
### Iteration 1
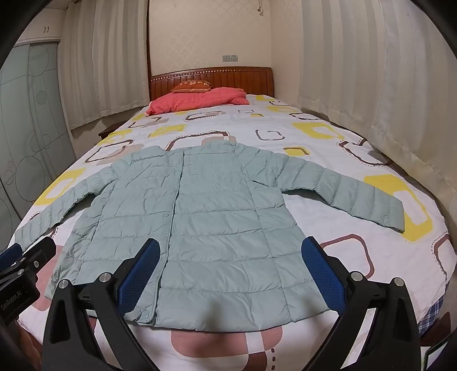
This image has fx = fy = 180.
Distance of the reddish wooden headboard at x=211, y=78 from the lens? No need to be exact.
Around 1.6 meters


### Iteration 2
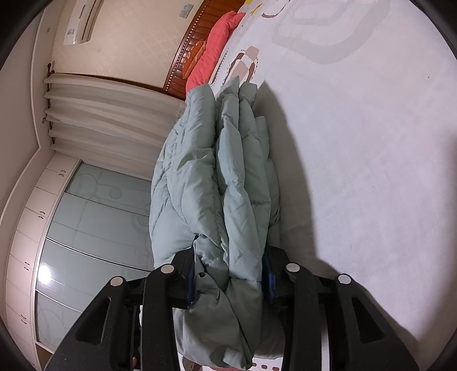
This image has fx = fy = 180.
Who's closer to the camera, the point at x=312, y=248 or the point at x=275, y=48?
The point at x=312, y=248

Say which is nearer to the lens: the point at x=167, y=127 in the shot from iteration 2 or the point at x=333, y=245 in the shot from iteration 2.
The point at x=333, y=245 in the shot from iteration 2

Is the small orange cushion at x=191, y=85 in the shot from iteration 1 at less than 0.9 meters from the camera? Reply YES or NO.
NO

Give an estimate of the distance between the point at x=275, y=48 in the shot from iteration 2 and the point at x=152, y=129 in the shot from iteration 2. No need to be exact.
Around 1.9 meters

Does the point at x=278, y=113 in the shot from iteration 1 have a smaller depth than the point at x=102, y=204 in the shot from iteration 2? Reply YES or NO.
YES

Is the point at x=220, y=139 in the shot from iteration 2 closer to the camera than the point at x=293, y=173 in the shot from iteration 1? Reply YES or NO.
YES

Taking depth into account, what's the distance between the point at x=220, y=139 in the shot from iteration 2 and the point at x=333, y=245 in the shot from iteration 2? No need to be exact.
Around 0.1 meters

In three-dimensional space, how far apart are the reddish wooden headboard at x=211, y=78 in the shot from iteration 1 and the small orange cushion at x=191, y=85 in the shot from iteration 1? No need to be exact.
Around 0.4 meters

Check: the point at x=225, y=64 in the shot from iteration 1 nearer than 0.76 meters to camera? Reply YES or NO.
NO

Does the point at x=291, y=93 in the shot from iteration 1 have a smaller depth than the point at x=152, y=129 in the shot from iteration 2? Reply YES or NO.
YES

